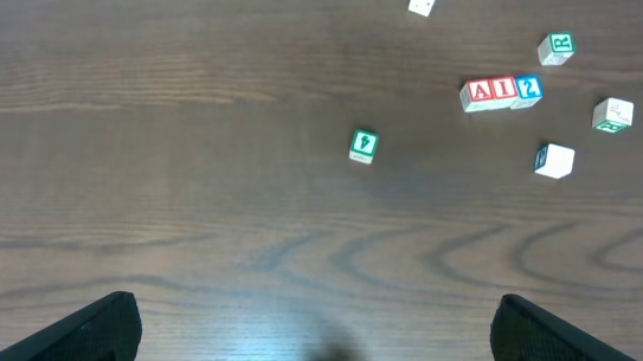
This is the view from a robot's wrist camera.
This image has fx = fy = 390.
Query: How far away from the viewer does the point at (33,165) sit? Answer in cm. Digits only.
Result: 51.2
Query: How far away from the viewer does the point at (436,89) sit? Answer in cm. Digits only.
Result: 52.2
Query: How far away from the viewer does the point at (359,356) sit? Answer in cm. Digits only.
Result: 44.1
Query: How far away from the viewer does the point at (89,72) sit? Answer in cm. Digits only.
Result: 54.6
